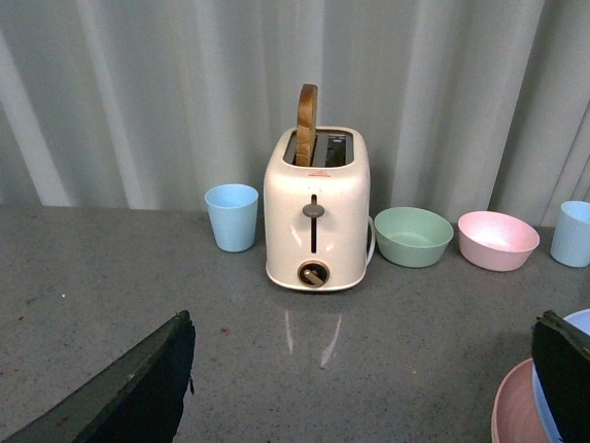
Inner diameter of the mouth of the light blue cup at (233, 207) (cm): 8
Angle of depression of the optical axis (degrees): 28
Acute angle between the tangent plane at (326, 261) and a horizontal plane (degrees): 88
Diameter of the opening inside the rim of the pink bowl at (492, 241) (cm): 11
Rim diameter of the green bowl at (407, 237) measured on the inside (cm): 12
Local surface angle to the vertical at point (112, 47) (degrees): 4
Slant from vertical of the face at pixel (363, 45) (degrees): 6
